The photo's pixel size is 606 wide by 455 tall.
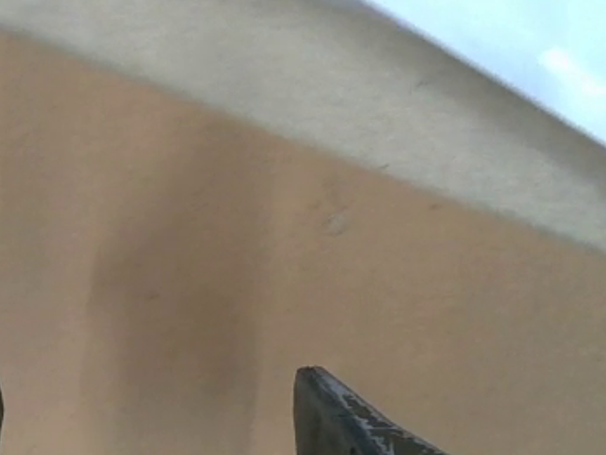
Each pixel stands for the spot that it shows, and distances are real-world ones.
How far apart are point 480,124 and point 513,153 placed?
1.0cm

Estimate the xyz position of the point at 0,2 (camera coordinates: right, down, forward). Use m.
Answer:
(-0.070, -0.052, 0.166)

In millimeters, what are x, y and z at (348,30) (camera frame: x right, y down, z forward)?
(9, -44, 171)

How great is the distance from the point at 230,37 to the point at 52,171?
0.051 metres

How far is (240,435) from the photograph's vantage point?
0.596 ft

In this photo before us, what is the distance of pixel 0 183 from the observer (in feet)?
0.558

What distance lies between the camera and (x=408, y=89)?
174 mm

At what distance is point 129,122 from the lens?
0.170 m

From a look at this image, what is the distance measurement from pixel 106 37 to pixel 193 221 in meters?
0.047

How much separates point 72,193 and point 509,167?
10.1 cm

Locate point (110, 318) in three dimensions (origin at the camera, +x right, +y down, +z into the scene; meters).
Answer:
(-0.047, 0.022, 0.176)

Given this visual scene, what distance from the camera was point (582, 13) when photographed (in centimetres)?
16.9

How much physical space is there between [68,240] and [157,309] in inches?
1.06

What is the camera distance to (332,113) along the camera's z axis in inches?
6.87

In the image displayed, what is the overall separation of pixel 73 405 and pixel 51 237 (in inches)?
1.68

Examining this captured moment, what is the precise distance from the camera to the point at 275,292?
0.581ft

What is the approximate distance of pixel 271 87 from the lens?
17.3 cm

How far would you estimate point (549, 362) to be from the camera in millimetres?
183
